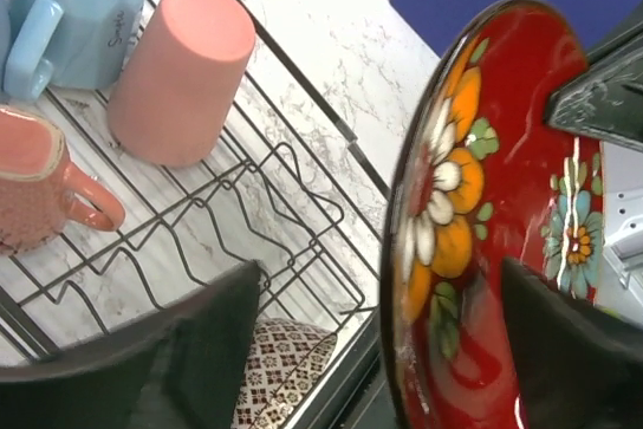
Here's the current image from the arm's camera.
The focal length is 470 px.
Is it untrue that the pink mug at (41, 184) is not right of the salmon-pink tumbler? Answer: no
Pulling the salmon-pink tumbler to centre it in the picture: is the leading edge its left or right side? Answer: right
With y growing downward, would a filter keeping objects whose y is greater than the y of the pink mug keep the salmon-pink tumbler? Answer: no
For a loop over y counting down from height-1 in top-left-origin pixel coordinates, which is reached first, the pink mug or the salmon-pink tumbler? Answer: the pink mug
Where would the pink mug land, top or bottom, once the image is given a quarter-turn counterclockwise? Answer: bottom
